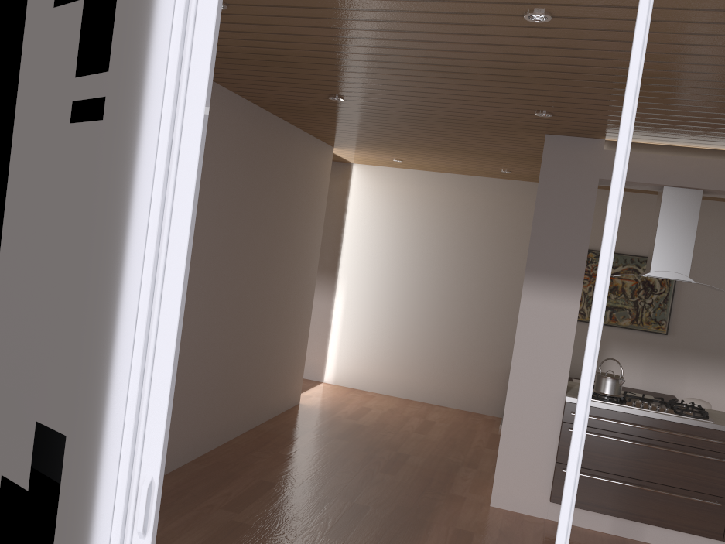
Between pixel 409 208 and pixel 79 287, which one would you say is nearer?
pixel 79 287

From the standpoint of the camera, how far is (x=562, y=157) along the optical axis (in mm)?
4843

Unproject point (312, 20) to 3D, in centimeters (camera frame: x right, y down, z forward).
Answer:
(-22, -110, 300)

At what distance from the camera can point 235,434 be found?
5744 mm

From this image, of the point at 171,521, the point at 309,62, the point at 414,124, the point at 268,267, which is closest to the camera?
the point at 309,62

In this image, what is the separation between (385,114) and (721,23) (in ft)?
9.04

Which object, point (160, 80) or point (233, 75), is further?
point (233, 75)

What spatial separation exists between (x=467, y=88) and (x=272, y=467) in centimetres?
308

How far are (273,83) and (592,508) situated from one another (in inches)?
140

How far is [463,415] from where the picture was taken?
773 centimetres

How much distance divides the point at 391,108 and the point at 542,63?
1645 mm

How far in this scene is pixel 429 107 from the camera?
4.48 metres

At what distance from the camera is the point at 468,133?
17.2 ft

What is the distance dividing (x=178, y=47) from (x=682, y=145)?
3854 millimetres

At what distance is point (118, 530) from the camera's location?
184 centimetres

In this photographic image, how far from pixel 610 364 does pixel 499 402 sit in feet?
4.20

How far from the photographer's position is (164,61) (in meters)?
1.79

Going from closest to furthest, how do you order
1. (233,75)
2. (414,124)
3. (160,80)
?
(160,80), (233,75), (414,124)

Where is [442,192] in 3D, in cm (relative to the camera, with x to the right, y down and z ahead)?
(94, -93, 802)

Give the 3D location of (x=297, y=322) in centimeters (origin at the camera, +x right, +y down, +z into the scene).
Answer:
(-65, 50, 680)

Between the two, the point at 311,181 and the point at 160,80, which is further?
the point at 311,181

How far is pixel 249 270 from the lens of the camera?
5.55 meters

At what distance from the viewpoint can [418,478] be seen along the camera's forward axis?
537 centimetres
